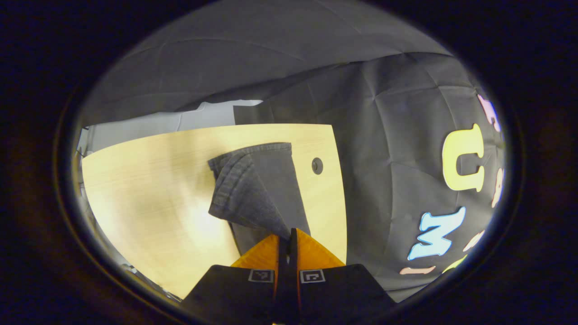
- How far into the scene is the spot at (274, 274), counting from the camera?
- 2.4 inches.
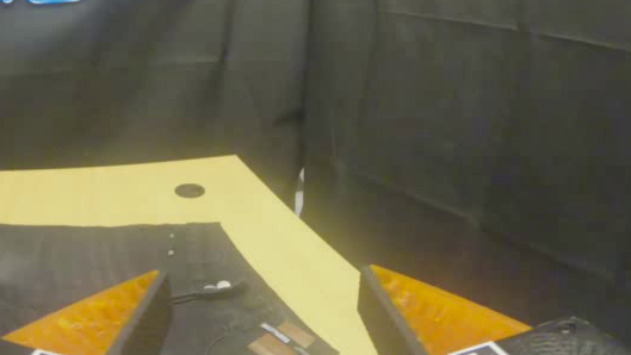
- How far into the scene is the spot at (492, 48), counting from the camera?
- 24.0 inches.
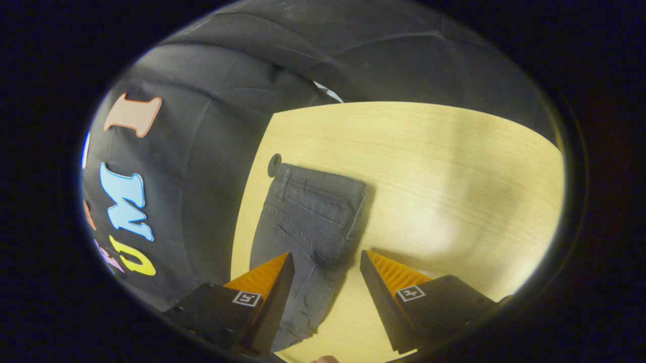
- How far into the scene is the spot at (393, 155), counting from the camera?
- 6.4 inches.
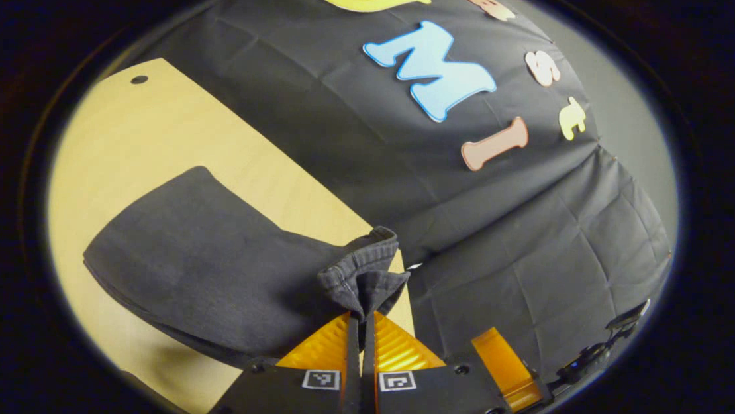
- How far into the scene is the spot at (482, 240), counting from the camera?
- 34.9 inches.
